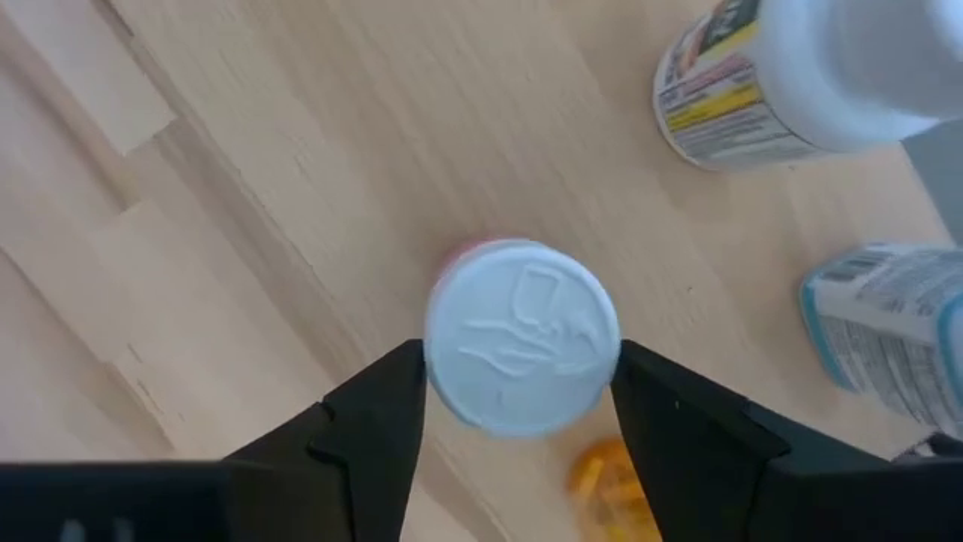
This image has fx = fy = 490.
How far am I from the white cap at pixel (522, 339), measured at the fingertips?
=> Around 15mm.
